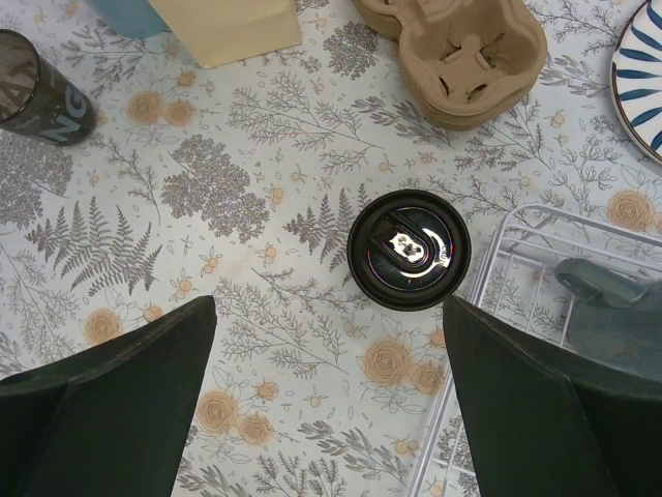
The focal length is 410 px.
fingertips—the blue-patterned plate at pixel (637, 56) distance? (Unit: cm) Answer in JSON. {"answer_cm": 41.9}
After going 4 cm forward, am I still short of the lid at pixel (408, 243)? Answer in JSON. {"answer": true}
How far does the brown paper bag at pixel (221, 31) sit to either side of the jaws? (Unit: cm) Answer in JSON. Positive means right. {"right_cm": -10.4}
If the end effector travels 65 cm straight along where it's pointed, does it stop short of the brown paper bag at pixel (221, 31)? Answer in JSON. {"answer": false}
